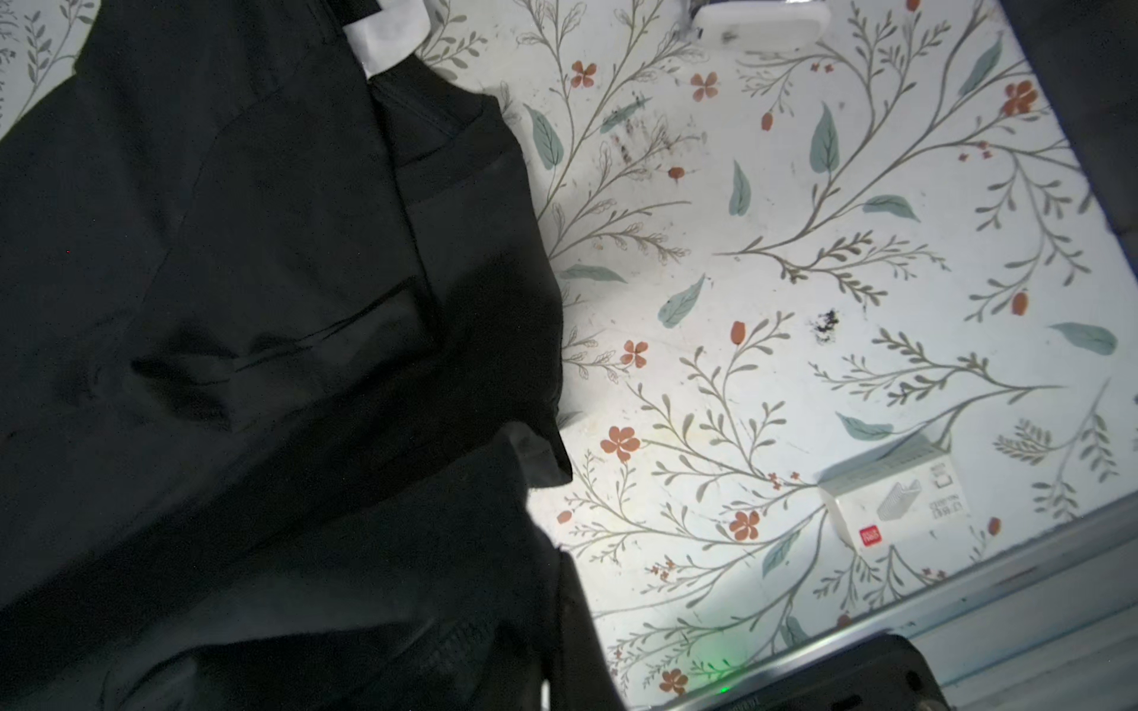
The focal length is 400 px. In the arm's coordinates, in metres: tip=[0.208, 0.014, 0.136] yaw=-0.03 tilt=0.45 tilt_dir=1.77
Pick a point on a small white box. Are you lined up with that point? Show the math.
Small white box: at (892, 498)
Going straight down, the gripper lands at: (571, 437)
Gap right in the picture ≈ 0.157 m
Gap up in the picture ≈ -0.020 m
Picture right, in the arm's axes = (cos(yaw), sin(yaw)) = (cos(-0.03), sin(-0.03)) = (1.000, -0.030)
Picture up, in the arm's axes = (-sin(yaw), cos(yaw)) = (0.030, 1.000)
Move = gap right * picture right + gap up * picture up = 0.157 * (1.000, -0.030) + (-0.020) * (0.030, 1.000) = (0.156, -0.025) m
Target = tip + move = (0.208, 0.014) + (0.156, -0.025) = (0.364, -0.011) m
Distance to move = sqrt(0.156^2 + (-0.025)^2) = 0.158 m
Lined up (within 0.02 m)? 0.158 >= 0.02, so no
